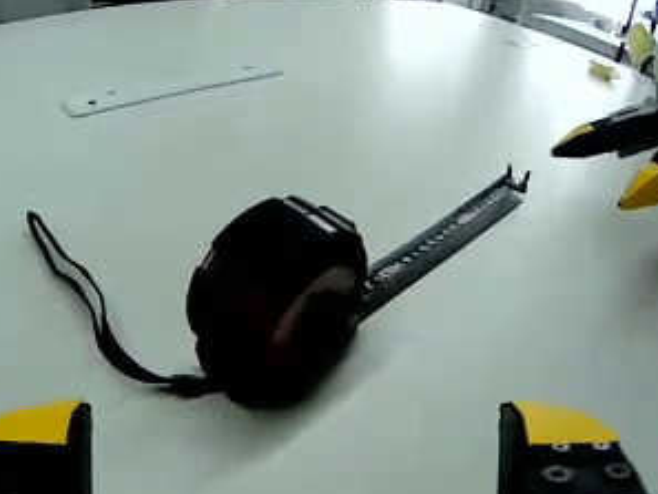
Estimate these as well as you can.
(1) Quick check: how far is the case @ (x=280, y=295) from pixel (x=450, y=371)? A rough figure will do. Write numbers in words.
Solution: five inches
(2) How far does the case @ (x=280, y=295) lie from the point of view of this shot? A rough figure will do. Write numbers in words.
Solution: seven inches
(3) What's the distance to pixel (x=58, y=131) from the camera position? A rough figure will do. Write numbers in words.
Solution: fifteen inches
